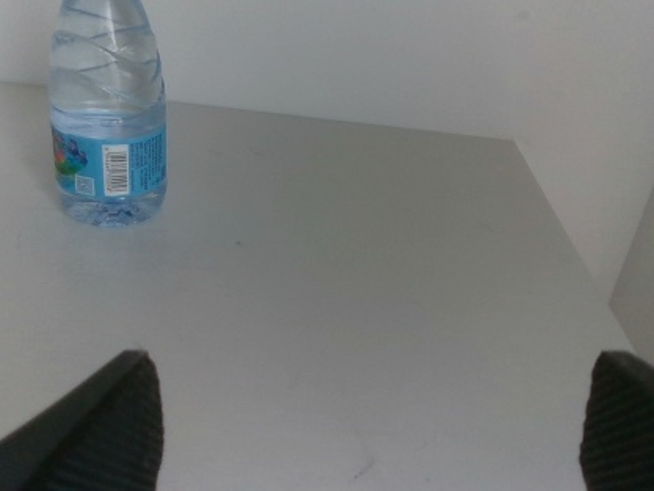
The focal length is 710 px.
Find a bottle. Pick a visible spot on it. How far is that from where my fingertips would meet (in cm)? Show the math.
Where the fingertips would meet: at (374, 403), depth ≈ 11.9 cm
Bottle: at (105, 88), depth ≈ 40.5 cm
Ahead = object depth − fingertip depth = 40.5 − 11.9 = 28.6 cm
Right of the fingertips ≈ -13.5 cm
Down from the fingertips ≈ -10.3 cm
Total distance = √(ahead² + right² + down²) = √(28.6² + (-13.5)² + (-10.3)²) = 33.3 cm
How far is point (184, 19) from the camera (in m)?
0.604
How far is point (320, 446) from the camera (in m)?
0.307
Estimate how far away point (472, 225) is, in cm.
51.0
